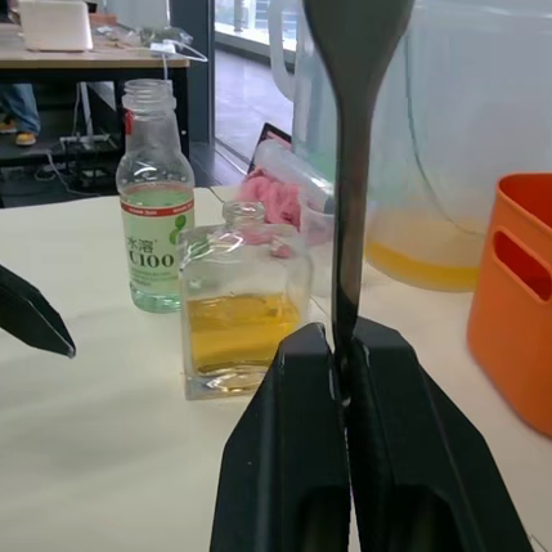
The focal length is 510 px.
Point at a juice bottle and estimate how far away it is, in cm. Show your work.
Location: (157, 198)
Endpoints: (152, 80), (158, 312)
Apparent span = sqrt((158 - 152)**2 + (312 - 80)**2) = 232 px
Physical span ~ 19.4 cm
Depth = focal length * physical span / apparent span = 510 * 19.4 / 232 = 42.6 cm
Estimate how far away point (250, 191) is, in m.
0.67
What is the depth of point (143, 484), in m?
0.31
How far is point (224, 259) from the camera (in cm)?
34.9
